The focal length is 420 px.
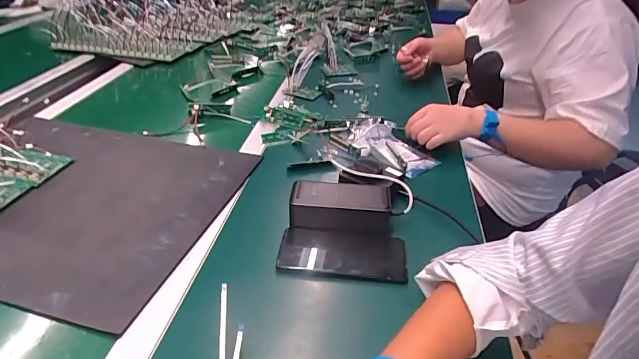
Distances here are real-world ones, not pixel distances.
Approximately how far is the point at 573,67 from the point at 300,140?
47.6cm

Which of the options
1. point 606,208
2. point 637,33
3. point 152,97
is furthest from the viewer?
point 152,97

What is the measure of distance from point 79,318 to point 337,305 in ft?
0.878

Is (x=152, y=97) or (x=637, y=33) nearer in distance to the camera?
(x=637, y=33)

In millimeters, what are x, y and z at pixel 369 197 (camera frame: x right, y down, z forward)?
(64, 23, 540)

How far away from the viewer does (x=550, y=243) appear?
332mm

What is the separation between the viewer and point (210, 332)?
47.6 centimetres

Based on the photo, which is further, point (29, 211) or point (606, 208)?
point (29, 211)

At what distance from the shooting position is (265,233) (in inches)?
22.10

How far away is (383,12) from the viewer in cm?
151.3

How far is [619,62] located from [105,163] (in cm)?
83.9

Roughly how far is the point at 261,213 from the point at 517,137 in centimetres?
44.2

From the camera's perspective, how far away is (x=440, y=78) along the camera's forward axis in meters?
1.044

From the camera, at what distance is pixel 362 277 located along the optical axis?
1.594 ft

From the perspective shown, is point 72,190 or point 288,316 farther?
point 72,190

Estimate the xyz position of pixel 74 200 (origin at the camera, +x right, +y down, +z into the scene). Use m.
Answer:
(-0.342, 0.029, 0.583)

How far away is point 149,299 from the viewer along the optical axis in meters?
0.456

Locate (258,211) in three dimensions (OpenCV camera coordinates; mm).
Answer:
(-86, 46, 591)

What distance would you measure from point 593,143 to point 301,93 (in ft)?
1.793

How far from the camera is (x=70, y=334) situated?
41.8cm

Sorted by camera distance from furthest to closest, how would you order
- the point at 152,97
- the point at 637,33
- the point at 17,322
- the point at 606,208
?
1. the point at 152,97
2. the point at 637,33
3. the point at 17,322
4. the point at 606,208

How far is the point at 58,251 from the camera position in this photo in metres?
0.501

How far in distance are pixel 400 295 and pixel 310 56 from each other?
71.0cm
